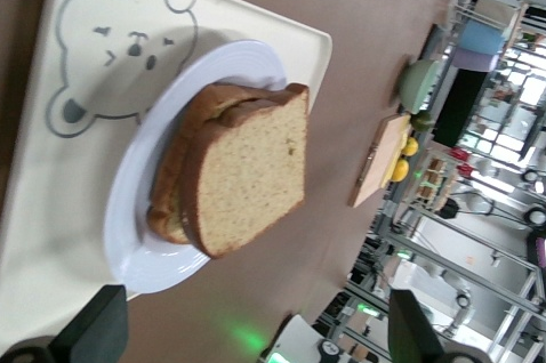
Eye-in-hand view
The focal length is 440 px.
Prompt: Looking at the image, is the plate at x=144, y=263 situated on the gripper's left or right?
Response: left

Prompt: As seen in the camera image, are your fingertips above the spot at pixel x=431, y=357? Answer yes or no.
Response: yes

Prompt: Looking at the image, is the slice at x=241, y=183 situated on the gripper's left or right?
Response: left

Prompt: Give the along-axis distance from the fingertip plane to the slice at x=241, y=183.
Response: 7in

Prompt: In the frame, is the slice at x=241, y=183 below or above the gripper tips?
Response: above

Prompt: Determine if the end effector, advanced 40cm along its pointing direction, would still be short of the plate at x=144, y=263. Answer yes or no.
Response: no

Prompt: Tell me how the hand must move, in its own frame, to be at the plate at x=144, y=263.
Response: left by 4in, down by 2in, forward by 7in

